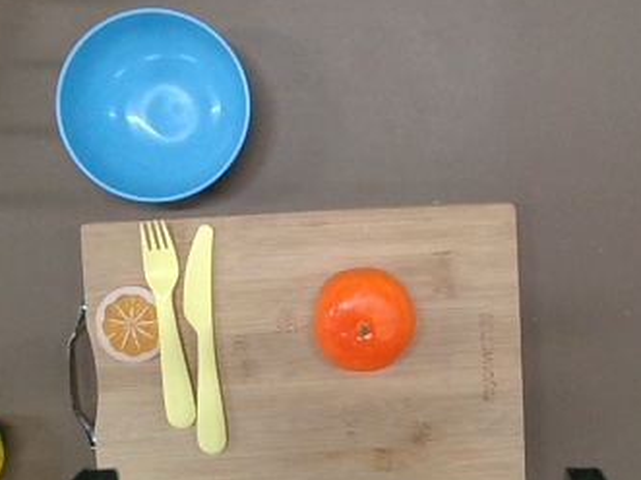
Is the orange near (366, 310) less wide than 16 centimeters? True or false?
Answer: true
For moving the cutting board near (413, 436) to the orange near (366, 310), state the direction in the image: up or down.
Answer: up
